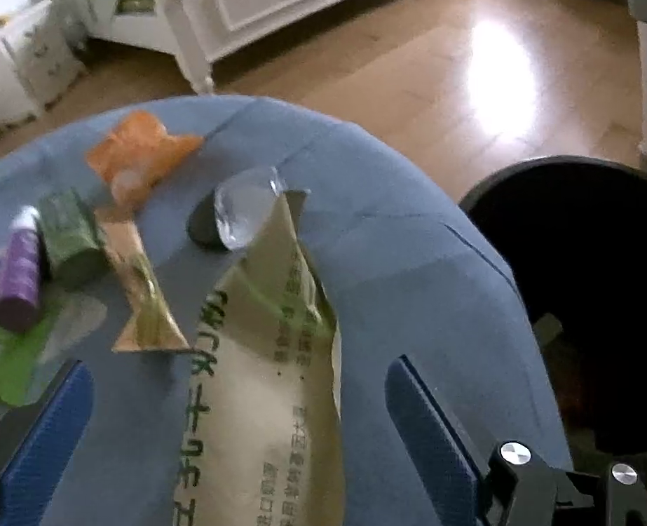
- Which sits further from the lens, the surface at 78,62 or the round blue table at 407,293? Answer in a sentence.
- The farther one is the surface at 78,62.
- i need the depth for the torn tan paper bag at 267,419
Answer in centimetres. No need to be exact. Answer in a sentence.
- The depth is 11 cm.
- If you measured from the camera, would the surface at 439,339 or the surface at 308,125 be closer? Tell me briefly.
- the surface at 439,339
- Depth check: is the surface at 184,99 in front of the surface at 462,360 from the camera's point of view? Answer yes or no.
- no
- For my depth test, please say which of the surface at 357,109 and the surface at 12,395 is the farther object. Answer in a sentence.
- The more distant is the surface at 357,109.
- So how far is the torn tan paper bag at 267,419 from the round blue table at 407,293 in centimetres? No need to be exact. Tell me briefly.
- 7 cm or so.
